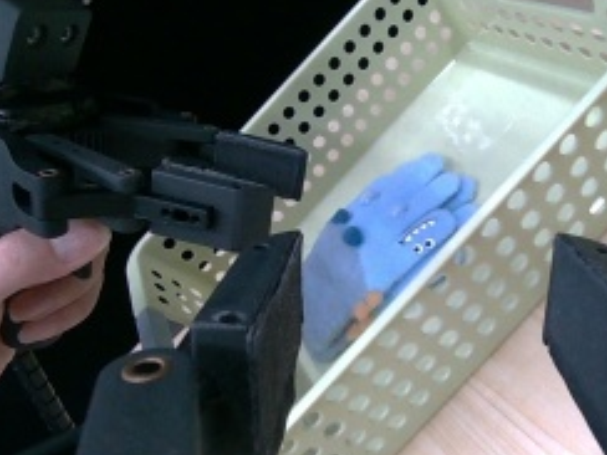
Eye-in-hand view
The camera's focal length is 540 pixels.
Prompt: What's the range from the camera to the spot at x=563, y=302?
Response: 7.8 centimeters

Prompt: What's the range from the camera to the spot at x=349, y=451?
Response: 23.7 centimeters

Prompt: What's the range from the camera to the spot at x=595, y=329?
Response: 6.8 centimeters

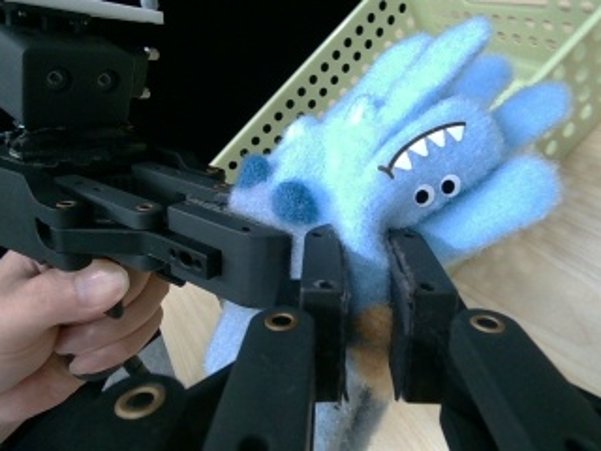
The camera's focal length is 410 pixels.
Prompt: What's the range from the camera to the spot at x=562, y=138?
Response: 24.0 centimeters

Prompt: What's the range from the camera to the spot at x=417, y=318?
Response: 7.1 centimeters

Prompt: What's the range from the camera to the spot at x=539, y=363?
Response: 5.5 centimeters

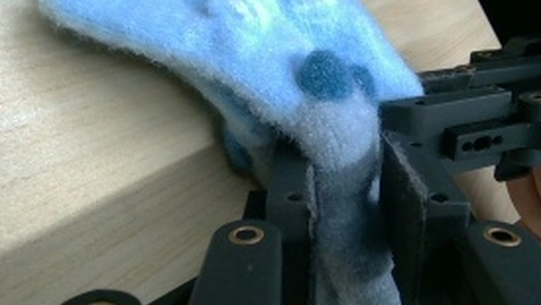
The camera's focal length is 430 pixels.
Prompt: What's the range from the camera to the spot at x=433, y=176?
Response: 7.5 centimeters

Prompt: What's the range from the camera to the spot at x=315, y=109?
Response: 8.7 centimeters

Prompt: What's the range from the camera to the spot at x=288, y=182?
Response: 8.0 centimeters

